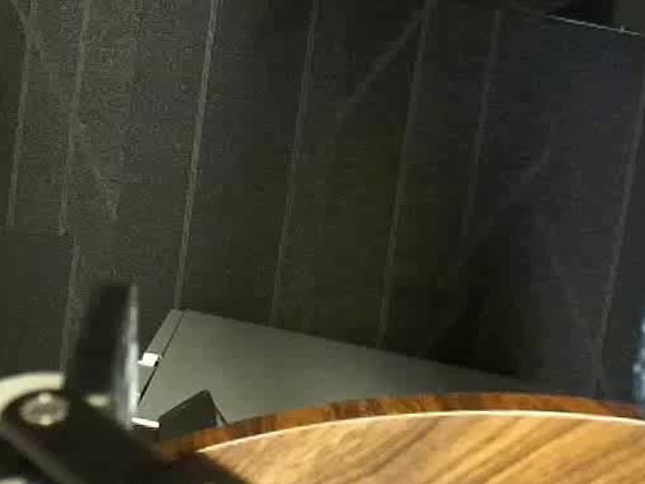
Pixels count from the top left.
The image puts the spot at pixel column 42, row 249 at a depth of 1.4 m.
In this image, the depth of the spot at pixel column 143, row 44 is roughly 1.4 m.
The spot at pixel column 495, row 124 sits 1.4 m from the camera.
